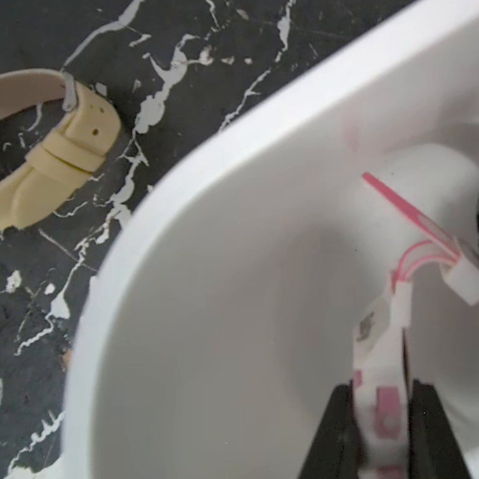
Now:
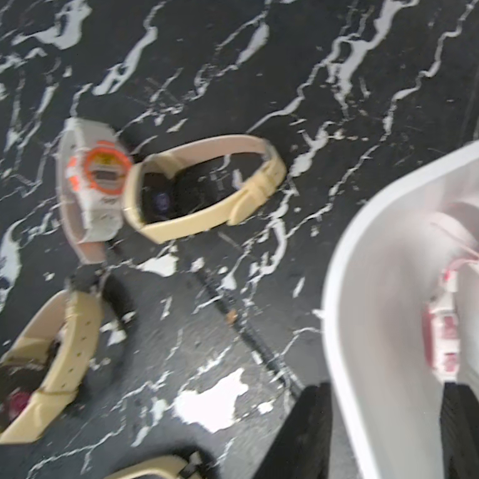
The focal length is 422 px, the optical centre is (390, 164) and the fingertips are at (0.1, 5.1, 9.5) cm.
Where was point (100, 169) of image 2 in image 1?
out of view
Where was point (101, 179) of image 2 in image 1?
out of view
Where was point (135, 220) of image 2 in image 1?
out of view
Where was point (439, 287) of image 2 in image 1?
[384, 302]
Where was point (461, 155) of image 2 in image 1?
[363, 57]
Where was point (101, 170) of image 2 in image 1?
out of view
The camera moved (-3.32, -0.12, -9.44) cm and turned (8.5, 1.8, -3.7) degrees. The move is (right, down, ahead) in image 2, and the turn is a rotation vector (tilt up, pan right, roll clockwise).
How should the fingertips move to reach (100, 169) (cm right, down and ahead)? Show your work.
Match in image 1: out of view, so can't triangulate
Estimated depth ≈ 22.5 cm
Right of the camera = (x - centre x) · depth / focal length = (100 - 390) · 22.5 / 422 = -15.5 cm
Down from the camera = (y - centre y) · depth / focal length = (169 - 164) · 22.5 / 422 = 0.3 cm
Offset = (right, down, depth) - fingertips = (-15.5, 0.3, 22.5) - (0.1, 5.1, 9.5) = (-15.6, -4.8, 13.0) cm
Would closing now pinch that exact spot? no
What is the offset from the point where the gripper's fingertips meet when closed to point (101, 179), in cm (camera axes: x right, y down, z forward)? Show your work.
Match in image 1: out of view, so can't triangulate
Estimated depth ≈ 22.5 cm
Right of the camera = (x - centre x) · depth / focal length = (101 - 390) · 22.5 / 422 = -15.4 cm
Down from the camera = (y - centre y) · depth / focal length = (179 - 164) · 22.5 / 422 = 0.8 cm
Offset = (right, down, depth) - fingertips = (-15.4, 0.8, 22.5) - (0.1, 5.1, 9.5) = (-15.5, -4.3, 13.0) cm
Would closing now pinch that exact spot? no
